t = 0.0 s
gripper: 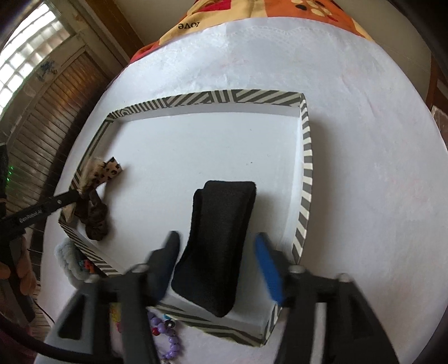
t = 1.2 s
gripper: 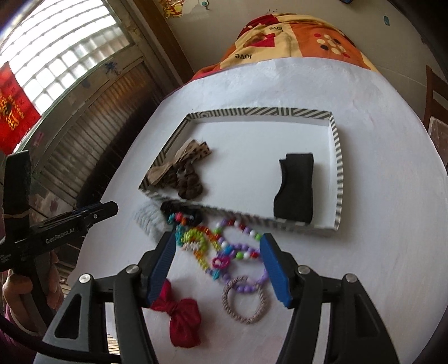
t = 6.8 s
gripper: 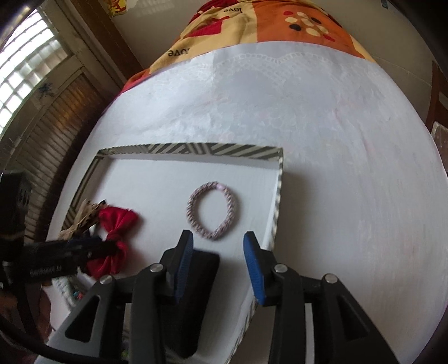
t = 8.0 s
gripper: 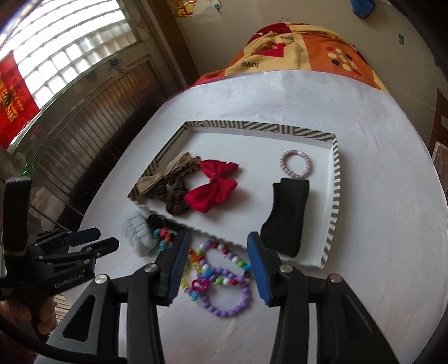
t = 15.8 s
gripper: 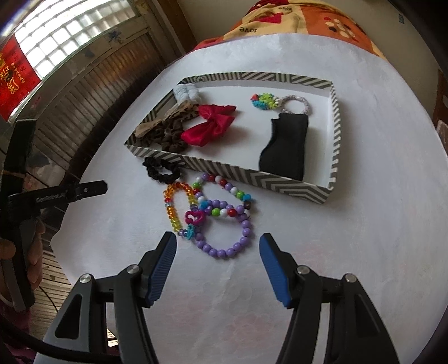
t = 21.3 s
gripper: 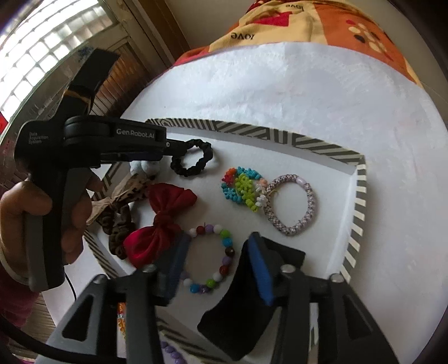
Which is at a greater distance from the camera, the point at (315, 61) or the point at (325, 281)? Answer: The point at (315, 61) is deeper.
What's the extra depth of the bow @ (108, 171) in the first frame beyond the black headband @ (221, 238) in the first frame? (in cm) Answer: By about 9 centimetres.
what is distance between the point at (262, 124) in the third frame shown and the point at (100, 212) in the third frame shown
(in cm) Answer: ~26 centimetres
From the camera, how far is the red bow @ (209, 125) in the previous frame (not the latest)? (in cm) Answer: The red bow @ (209, 125) in the previous frame (not the latest) sits about 24 centimetres away.
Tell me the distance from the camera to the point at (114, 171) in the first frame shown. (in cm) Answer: Roughly 22 centimetres from the viewpoint.
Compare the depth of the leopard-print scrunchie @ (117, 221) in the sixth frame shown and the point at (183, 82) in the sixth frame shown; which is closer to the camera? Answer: the leopard-print scrunchie @ (117, 221) in the sixth frame shown
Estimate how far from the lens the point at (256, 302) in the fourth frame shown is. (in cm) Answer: It's about 17 centimetres away.
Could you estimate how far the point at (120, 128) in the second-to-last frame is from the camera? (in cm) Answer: 40 centimetres.
